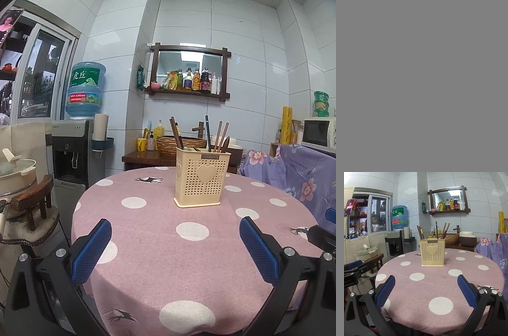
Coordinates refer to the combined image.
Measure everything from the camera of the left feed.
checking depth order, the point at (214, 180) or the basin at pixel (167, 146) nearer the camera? That's the point at (214, 180).
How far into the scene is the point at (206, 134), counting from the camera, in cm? 142 cm or so.
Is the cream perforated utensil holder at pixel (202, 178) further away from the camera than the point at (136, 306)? yes
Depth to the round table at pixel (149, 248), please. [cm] That's 26 cm.
